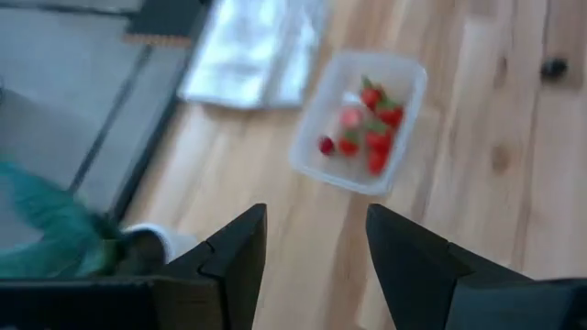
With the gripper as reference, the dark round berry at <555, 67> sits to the right.
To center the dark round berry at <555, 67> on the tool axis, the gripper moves 30.4 cm right and 4.8 cm up.
